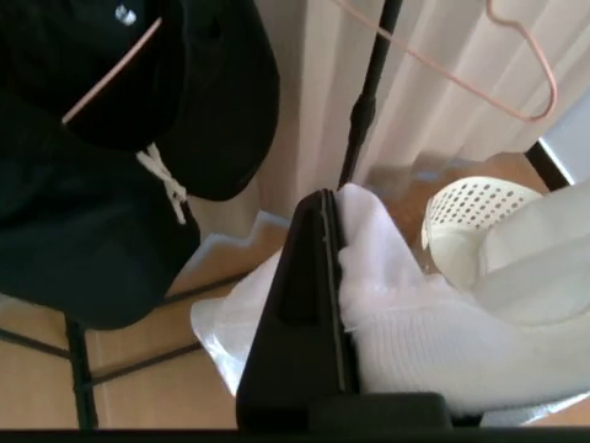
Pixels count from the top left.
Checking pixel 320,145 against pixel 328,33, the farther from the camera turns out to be pixel 320,145.
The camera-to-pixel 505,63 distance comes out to 102.7 centimeters.
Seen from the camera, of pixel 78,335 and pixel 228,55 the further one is pixel 78,335.
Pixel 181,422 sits 116.1 centimeters from the camera.
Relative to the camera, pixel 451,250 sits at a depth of 139.3 centimeters.
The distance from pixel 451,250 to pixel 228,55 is 108.7 centimeters.
